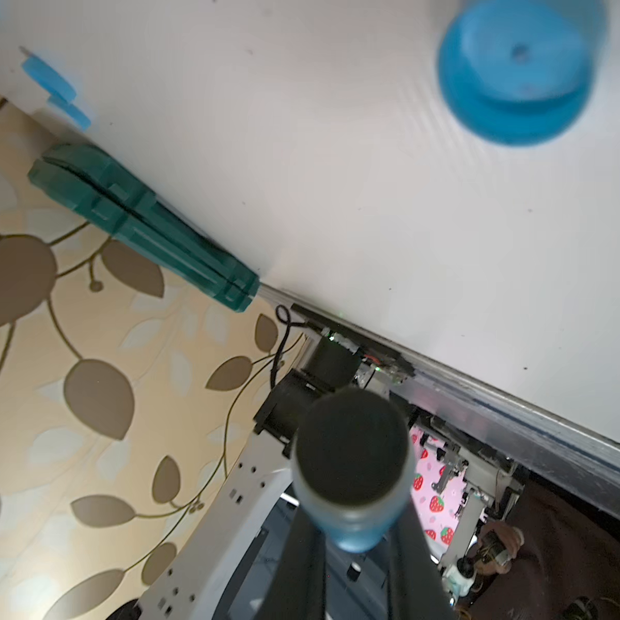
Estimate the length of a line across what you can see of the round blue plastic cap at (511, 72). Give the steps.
True size ≈ 2.5 cm
Edge pixels: (438, 72), (594, 72)
Size in pixels = 594 - 438 = 156 px
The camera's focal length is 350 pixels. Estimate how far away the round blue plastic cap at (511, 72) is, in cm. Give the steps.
Depth = focal length × true size / size in pixels = 350 × 2.5 / 156 = 5.6 cm
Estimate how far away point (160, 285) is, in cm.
54.5
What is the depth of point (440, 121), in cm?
7.5
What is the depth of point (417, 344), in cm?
28.0
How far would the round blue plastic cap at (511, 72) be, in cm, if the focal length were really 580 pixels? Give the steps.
Depth = focal length × true size / size in pixels = 580 × 2.5 / 156 = 9.3 cm
